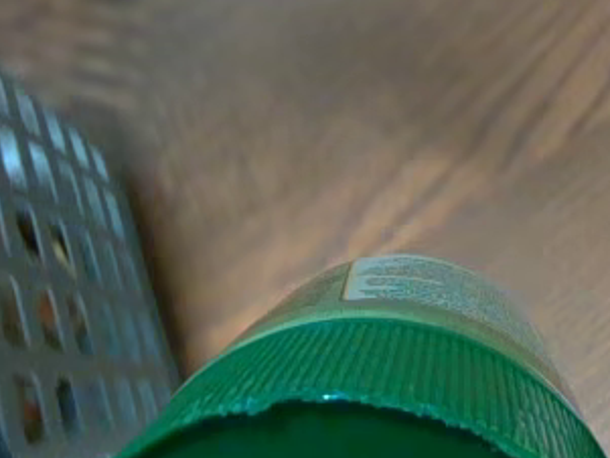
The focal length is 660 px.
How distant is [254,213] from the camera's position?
1.333 ft

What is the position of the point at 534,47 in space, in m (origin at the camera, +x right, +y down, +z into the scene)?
(0.138, -0.110, 0.377)

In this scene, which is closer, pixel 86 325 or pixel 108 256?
pixel 86 325

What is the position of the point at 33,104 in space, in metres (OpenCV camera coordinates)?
(-0.128, -0.061, 0.337)

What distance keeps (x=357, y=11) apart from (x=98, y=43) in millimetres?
179

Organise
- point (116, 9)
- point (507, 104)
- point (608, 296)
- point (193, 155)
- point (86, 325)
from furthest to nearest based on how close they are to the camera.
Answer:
point (116, 9)
point (193, 155)
point (507, 104)
point (608, 296)
point (86, 325)

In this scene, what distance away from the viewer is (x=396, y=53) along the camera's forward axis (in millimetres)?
402

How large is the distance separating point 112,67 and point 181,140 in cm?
7.7

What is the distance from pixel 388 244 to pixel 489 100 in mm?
105

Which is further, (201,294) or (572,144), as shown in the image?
(201,294)

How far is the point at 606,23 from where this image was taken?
1.205ft

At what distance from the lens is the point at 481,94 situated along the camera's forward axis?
0.38 m

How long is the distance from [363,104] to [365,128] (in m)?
0.02

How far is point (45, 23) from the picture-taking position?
48.1 centimetres

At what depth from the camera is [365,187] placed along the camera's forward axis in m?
0.39

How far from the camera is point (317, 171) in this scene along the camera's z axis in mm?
401

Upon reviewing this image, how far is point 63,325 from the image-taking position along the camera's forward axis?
28.2cm
